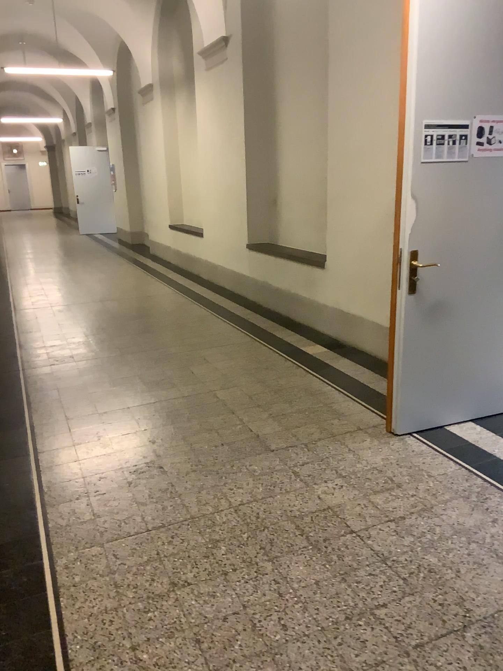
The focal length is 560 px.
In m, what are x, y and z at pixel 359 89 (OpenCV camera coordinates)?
(0.85, -1.88, 4.38)

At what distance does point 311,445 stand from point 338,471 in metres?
0.32

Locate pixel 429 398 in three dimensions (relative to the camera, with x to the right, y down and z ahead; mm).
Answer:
(1058, 415, 3291)

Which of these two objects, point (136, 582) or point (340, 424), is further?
point (340, 424)

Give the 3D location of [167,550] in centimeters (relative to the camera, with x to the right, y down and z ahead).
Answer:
(-34, 92, 231)

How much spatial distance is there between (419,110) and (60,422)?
9.02ft

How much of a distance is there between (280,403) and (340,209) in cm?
200

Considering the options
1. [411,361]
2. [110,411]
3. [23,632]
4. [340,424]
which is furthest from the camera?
[110,411]

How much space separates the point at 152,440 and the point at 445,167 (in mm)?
2239

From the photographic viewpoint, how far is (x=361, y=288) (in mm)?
4703

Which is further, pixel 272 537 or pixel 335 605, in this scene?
pixel 272 537

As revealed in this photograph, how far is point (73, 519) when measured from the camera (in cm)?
253

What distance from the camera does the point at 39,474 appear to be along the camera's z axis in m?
2.91

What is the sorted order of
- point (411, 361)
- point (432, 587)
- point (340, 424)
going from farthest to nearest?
point (340, 424) > point (411, 361) > point (432, 587)

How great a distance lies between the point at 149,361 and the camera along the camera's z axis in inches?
180

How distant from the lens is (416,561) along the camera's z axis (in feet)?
7.23

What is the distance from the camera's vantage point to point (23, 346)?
485 centimetres

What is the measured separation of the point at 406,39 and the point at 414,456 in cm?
212

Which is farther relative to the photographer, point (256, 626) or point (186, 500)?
point (186, 500)

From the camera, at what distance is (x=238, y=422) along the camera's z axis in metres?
3.51

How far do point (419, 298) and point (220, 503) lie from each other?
1.51 metres

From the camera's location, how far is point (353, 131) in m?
4.54

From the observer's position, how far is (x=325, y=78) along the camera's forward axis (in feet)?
16.1
